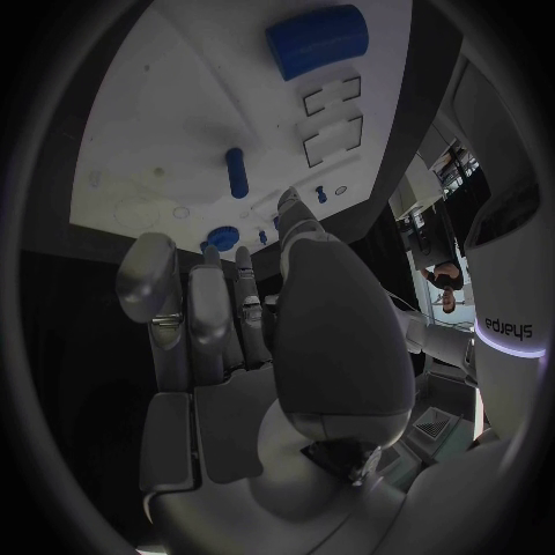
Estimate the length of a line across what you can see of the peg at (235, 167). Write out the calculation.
Real size ≈ 4.2 cm
Edges: (232, 149), (241, 198)
Size in pixels = √((241 - 232)² + (198 - 149)²) = 50 px
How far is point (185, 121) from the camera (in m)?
0.083
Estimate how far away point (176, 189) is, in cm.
13.8
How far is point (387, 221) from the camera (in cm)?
127.9
